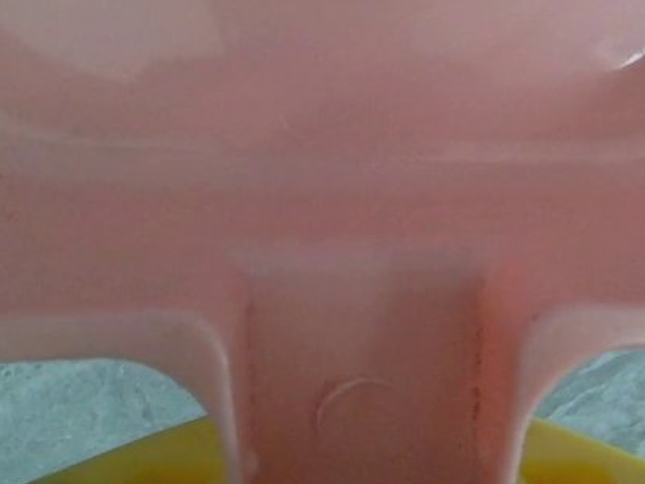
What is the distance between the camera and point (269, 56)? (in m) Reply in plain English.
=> Relative to the camera, point (269, 56) sits at a depth of 0.075 meters.
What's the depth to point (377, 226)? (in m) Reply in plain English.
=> Relative to the camera, point (377, 226) sits at a depth of 0.063 meters.
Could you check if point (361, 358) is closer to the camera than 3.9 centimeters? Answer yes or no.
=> No
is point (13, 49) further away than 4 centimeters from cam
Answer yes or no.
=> Yes
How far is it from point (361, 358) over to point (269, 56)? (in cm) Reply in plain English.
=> The 3D distance between point (361, 358) and point (269, 56) comes to 3.9 centimeters.
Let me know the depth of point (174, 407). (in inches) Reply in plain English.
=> The distance between the lens and point (174, 407) is 9.6 inches.
